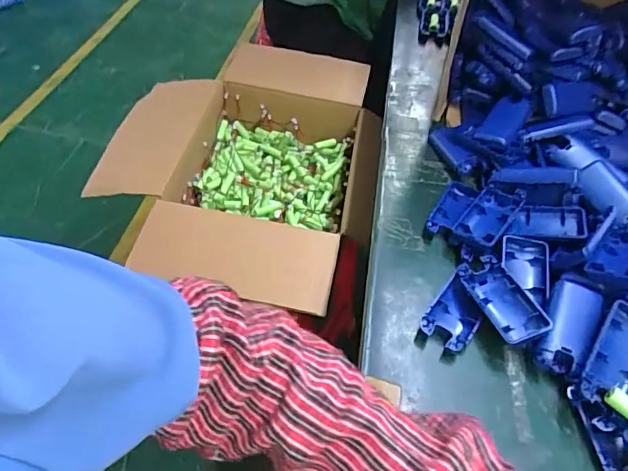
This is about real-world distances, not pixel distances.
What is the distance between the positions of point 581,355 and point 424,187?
251 mm

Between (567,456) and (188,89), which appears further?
(188,89)

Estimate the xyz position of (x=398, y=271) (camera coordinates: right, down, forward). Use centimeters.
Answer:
(8.6, 3.6, 49.8)

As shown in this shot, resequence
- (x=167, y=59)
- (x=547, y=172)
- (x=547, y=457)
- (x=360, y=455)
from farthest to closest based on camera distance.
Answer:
(x=167, y=59), (x=547, y=172), (x=547, y=457), (x=360, y=455)

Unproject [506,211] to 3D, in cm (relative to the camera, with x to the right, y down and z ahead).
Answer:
(20.2, -2.6, 51.8)

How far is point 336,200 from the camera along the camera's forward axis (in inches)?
34.83

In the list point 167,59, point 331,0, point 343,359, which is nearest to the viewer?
point 343,359

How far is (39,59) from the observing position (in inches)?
78.88

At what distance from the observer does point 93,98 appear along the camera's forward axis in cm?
181.8

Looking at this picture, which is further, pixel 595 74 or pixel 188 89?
pixel 188 89

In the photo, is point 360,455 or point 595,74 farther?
point 595,74

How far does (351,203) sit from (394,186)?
181 mm

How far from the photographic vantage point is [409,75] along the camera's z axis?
74.5cm

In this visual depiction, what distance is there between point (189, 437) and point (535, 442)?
0.265 metres

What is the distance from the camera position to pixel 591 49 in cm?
57.4

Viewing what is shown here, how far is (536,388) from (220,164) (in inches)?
25.09

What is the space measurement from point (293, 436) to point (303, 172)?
25.84 inches

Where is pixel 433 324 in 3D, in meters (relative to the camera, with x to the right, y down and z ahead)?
(0.107, 0.080, 0.443)

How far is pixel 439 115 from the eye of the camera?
2.205 feet

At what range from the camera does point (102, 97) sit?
1835mm

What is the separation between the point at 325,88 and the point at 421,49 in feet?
0.911

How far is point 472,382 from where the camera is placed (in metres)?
0.422

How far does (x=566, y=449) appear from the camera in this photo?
38.5cm
